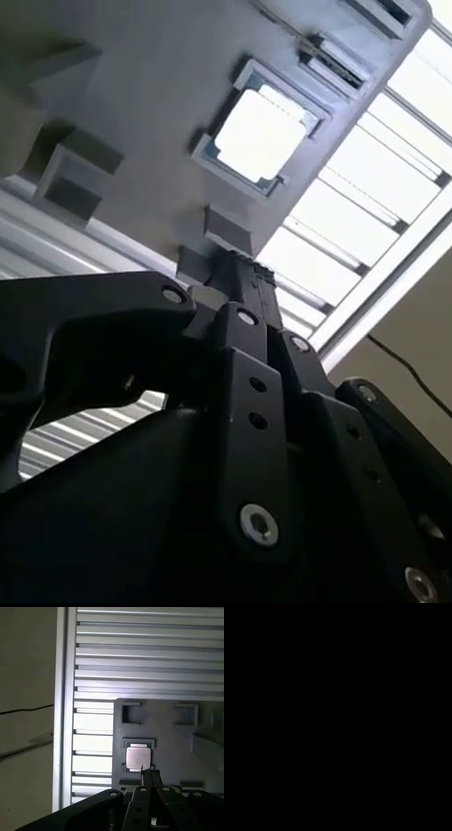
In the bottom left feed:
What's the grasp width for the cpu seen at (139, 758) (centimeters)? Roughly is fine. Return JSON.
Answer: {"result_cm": 4}
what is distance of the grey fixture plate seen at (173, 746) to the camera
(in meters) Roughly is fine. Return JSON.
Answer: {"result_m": 0.33}
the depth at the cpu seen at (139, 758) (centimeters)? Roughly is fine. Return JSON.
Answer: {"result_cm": 32}
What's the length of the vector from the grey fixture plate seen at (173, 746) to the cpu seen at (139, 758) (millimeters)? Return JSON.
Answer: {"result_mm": 66}
